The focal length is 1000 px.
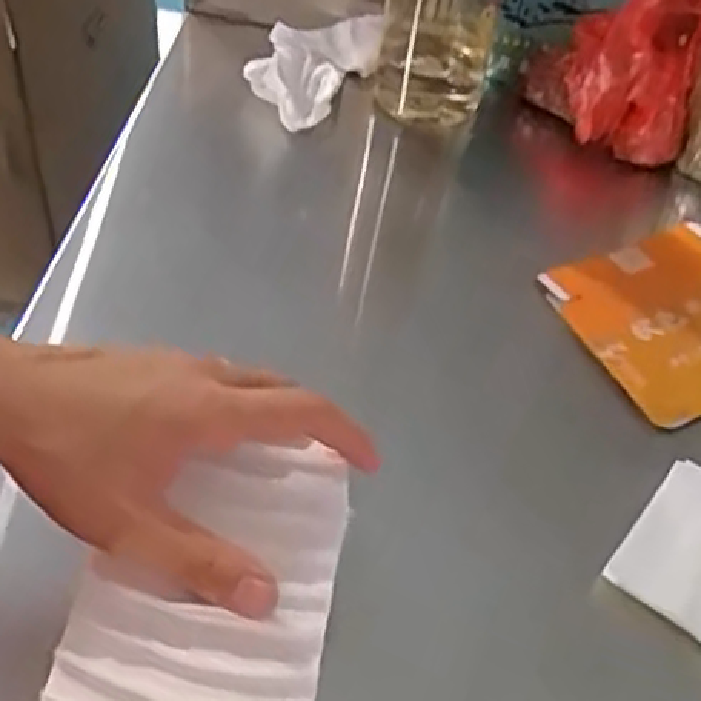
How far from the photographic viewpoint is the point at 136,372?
0.40 m

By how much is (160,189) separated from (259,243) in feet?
0.34

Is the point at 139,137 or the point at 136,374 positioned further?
the point at 139,137

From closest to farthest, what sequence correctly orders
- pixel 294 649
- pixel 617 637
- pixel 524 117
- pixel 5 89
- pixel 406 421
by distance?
pixel 294 649 → pixel 617 637 → pixel 406 421 → pixel 524 117 → pixel 5 89

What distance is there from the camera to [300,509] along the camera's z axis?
413mm

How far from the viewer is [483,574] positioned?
0.53 meters

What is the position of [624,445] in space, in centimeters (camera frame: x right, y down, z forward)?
(15.5, 5.3, 56.9)

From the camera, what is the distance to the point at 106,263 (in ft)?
2.72

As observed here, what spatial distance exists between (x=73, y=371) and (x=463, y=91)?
0.47 m

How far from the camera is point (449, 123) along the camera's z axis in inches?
29.41

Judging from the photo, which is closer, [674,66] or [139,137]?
[674,66]

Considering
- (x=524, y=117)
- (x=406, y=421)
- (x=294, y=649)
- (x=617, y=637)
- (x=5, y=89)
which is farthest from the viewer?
(x=5, y=89)

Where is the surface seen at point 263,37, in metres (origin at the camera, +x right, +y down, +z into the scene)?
(-0.067, -0.242, 0.758)

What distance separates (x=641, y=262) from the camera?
65.4 cm

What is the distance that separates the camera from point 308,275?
29.94 inches

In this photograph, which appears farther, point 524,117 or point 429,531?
point 524,117

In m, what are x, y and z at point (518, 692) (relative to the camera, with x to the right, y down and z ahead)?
(0.084, 0.169, 0.508)

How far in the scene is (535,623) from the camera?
1.684 ft

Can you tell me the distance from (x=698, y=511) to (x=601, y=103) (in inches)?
12.19

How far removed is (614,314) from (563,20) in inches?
9.20

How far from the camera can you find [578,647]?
0.51 meters

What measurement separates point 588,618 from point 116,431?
268 millimetres

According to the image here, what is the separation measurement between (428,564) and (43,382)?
250 mm
